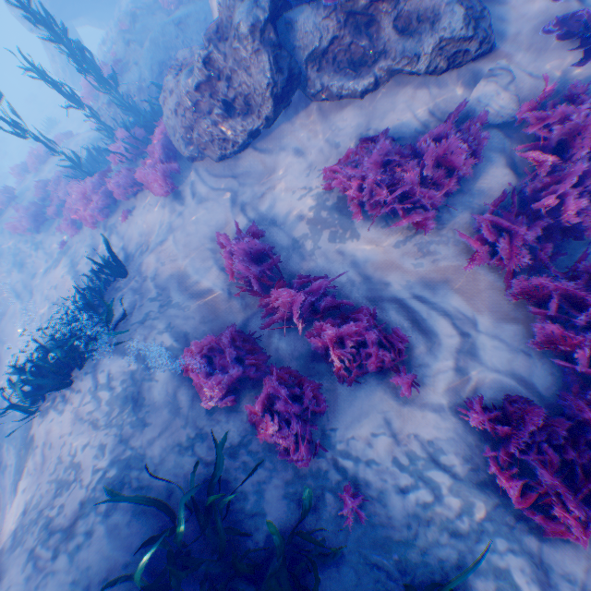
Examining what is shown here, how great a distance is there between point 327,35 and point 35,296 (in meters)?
11.8

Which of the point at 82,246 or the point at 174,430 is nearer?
the point at 174,430

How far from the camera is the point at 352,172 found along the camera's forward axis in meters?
5.11

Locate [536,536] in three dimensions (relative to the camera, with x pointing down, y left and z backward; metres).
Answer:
(2.47, -2.48, -3.04)

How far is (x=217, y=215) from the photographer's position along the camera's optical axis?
6887 mm

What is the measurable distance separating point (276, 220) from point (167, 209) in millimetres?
3471

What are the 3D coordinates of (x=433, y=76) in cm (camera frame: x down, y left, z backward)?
(-378, -238, -510)

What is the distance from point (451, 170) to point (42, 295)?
1231cm

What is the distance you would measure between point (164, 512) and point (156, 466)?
0.77 metres

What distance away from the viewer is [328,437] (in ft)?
13.3

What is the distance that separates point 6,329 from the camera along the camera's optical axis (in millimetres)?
10750

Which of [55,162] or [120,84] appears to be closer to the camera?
[120,84]

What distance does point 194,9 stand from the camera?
38.9 feet

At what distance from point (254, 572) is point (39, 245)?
559 inches

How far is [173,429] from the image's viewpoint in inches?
181

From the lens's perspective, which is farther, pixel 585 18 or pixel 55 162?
pixel 55 162

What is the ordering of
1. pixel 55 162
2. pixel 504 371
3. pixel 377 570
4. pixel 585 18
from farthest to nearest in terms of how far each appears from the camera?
1. pixel 55 162
2. pixel 585 18
3. pixel 504 371
4. pixel 377 570

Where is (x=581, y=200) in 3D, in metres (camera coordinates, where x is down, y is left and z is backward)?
(-1.27, -3.84, -3.97)

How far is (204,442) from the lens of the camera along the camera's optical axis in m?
4.37

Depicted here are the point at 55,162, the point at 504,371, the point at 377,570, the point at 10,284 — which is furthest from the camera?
the point at 55,162

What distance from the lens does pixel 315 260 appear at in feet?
17.7

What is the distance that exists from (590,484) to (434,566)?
1748mm

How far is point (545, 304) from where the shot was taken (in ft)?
13.0
